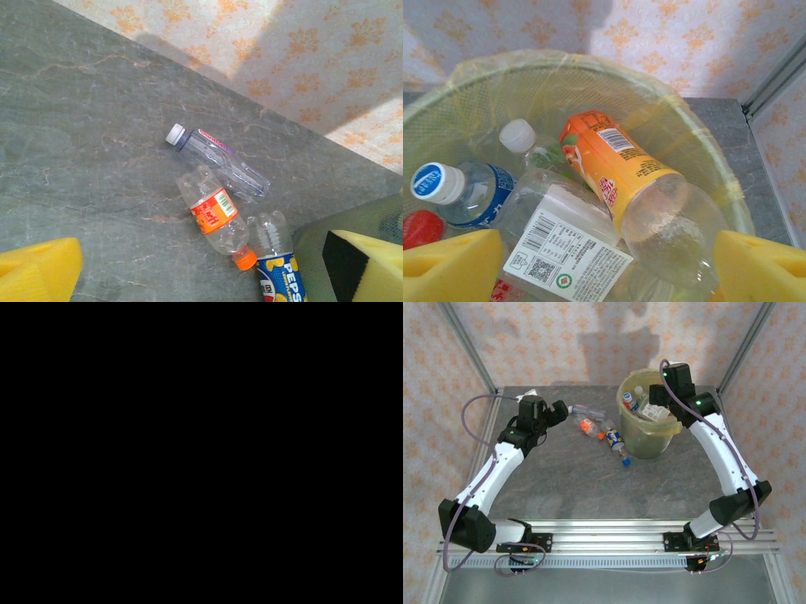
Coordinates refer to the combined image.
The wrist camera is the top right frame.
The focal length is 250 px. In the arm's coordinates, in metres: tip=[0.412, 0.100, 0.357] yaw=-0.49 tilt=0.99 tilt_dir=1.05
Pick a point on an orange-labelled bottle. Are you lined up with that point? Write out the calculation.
Orange-labelled bottle: pixel (617, 163)
Going straight down, the gripper lands at: (600, 268)
Error right in the picture ~ 0.010 m
Error up in the picture ~ 0.066 m
Picture right, in the arm's axes = (cos(yaw), sin(yaw)) = (cos(-0.49), sin(-0.49)) = (0.882, -0.471)
Picture up, in the arm's axes = (-sin(yaw), cos(yaw)) = (0.471, 0.882)
Move = error right * picture right + error up * picture up = 0.010 * (0.882, -0.471) + 0.066 * (0.471, 0.882) = (0.040, 0.054) m
Goal = tip + move = (0.412, 0.100) + (0.040, 0.054) = (0.452, 0.154) m
Distance to move = sqrt(0.040**2 + 0.054**2) = 0.067 m
Lined up (within 0.02 m)? 0.067 >= 0.02, so no
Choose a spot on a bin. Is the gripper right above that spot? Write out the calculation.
Bin: pixel (592, 63)
Going straight down, the gripper lands at: (600, 268)
Error right in the picture ~ -0.011 m
Error up in the picture ~ 0.159 m
Picture right, in the arm's axes = (cos(yaw), sin(yaw)) = (cos(-0.49), sin(-0.49)) = (0.882, -0.471)
Picture up, in the arm's axes = (-sin(yaw), cos(yaw)) = (0.471, 0.882)
Move = error right * picture right + error up * picture up = -0.011 * (0.882, -0.471) + 0.159 * (0.471, 0.882) = (0.065, 0.145) m
Goal = tip + move = (0.412, 0.100) + (0.065, 0.145) = (0.477, 0.245) m
Distance to move = sqrt(0.065**2 + 0.145**2) = 0.159 m
Lined up (within 0.02 m)? 0.159 >= 0.02, so no
